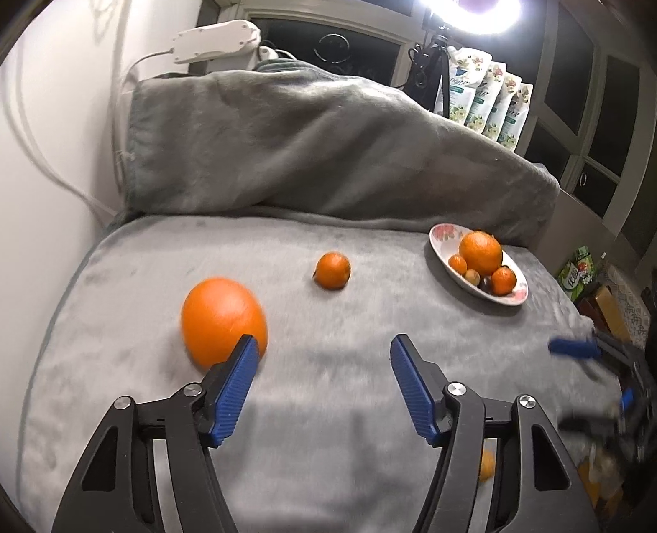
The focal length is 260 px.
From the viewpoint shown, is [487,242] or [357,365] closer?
[357,365]

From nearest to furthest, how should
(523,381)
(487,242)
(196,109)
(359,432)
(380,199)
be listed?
1. (359,432)
2. (523,381)
3. (196,109)
4. (487,242)
5. (380,199)

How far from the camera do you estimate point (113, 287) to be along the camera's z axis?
19.6cm

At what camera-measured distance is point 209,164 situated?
0.284 metres

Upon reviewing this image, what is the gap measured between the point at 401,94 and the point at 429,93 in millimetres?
122

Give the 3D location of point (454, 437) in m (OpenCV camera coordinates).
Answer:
(0.035, 0.046, 0.052)

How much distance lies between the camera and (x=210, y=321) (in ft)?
0.487

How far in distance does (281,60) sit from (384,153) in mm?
186

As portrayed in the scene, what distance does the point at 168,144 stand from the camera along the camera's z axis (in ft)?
0.827

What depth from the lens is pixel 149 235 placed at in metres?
0.265

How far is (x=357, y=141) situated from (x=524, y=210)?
1.310 feet

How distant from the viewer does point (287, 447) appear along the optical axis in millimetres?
136

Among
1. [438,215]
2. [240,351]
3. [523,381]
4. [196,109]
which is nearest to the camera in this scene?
[240,351]

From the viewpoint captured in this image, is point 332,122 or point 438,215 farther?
point 438,215

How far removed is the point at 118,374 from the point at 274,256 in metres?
0.204

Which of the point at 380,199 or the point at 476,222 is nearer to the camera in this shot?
the point at 380,199

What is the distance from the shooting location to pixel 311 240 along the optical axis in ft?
1.061

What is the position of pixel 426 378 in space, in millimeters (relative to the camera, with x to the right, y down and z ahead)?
(36, 40, 82)

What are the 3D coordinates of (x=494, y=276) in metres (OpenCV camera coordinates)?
(0.230, 0.012, 0.302)

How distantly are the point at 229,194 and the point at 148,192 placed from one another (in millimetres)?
112

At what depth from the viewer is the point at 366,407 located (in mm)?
170

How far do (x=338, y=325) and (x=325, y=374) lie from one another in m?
0.053

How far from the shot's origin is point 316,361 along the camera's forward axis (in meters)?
0.197
